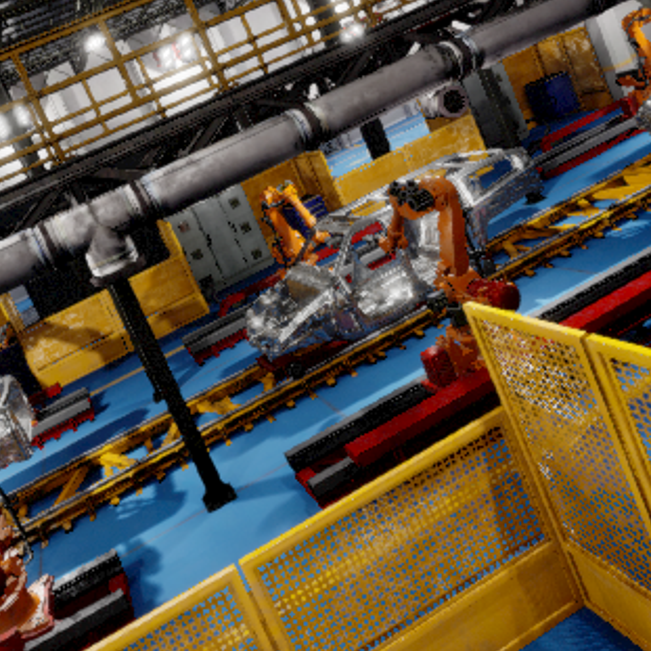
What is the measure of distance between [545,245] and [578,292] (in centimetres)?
233

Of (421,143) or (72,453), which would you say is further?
(421,143)

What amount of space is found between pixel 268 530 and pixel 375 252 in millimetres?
7101

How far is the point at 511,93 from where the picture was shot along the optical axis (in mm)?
18750

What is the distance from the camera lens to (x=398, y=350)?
991cm

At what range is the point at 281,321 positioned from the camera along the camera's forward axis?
1052 centimetres

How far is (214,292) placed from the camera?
15.9m

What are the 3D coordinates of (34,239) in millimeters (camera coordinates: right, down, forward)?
(-2848, -822, 6127)

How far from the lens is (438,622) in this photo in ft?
16.1

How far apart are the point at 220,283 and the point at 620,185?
8.73 meters

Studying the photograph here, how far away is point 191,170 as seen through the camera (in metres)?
6.60

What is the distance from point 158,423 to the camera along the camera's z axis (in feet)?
33.0

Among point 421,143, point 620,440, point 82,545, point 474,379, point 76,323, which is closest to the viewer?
point 620,440

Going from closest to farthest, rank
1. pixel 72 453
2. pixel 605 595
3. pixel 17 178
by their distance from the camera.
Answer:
pixel 605 595 → pixel 72 453 → pixel 17 178

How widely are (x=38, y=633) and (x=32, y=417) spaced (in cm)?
390

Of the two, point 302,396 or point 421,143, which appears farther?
point 421,143

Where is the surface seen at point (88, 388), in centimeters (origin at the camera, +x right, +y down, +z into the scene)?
(-486, 126, 1345)

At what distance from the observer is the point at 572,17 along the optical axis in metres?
8.05

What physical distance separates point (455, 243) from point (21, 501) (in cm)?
688

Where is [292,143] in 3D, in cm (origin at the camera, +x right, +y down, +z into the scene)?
(-37, -195, 696)

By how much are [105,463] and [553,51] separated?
16453 millimetres

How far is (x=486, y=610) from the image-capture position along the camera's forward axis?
5064 mm

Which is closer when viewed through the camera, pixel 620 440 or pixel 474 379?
pixel 620 440
